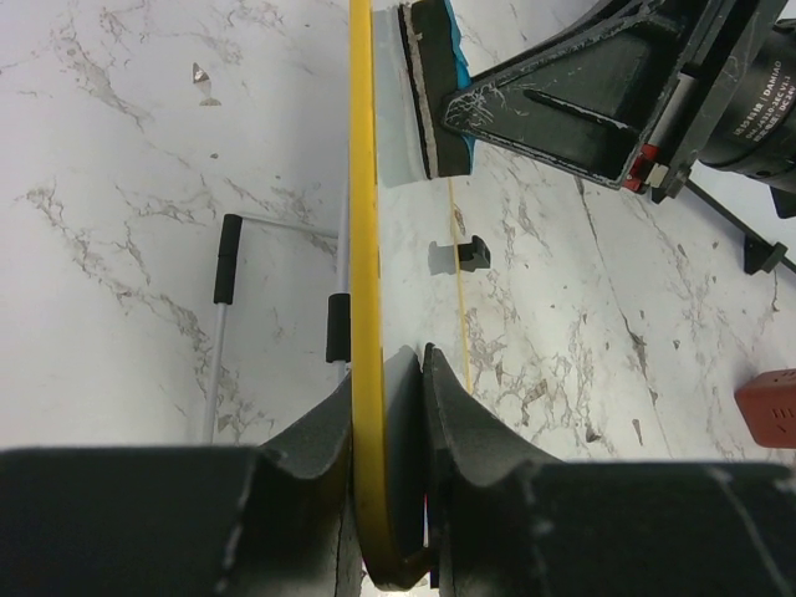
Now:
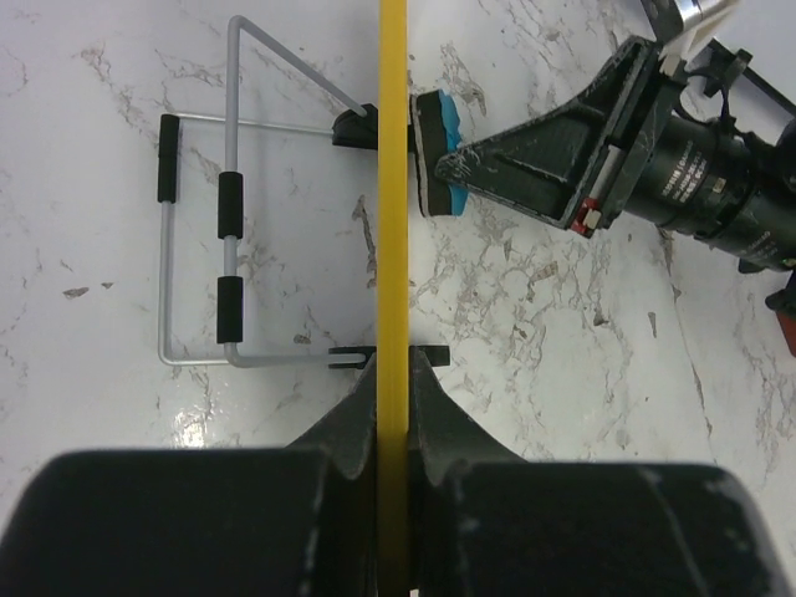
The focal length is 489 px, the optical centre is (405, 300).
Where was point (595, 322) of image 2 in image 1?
[587, 438]
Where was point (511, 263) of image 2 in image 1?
[504, 387]
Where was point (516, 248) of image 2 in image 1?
[507, 370]
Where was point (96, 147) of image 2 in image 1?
[46, 304]
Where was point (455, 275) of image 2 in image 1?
hidden
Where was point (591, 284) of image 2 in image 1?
[579, 398]
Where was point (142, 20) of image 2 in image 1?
[100, 154]
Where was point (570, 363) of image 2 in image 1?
hidden
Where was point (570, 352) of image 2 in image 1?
hidden
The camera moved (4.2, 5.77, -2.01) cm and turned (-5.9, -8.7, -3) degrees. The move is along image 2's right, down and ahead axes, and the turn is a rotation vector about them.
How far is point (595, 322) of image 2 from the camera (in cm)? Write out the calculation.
In image 1: (587, 438)
Lens distortion: small
Corrected for the turn = (587, 438) rotated by (5.9, 8.7, 3) degrees = (665, 404)
Disparity in y = 404 − 322 = 82 px
Pixels from centre = 404 − 300 = 104 px
Depth = (focal length × move down − pixels from centre × move ahead) ÷ disparity = (489 × 5.77 − 104 × (-2.01)) ÷ 82 = (2821.53 − (-209.04)) ÷ 82 = 3030.57 ÷ 82 = 37.0 cm
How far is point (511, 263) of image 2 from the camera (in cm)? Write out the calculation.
In image 1: (504, 387)
Lens distortion: small
Corrected for the turn = (504, 387) rotated by (5.9, 8.7, 3) degrees = (579, 346)
Disparity in y = 346 − 263 = 83 px
Pixels from centre = 346 − 300 = 46 px
Depth = (focal length × move down − pixels from centre × move ahead) ÷ disparity = (489 × 5.77 − 46 × (-2.01)) ÷ 83 = (2821.53 − (-92.46)) ÷ 83 = 2913.99 ÷ 83 = 35.1 cm
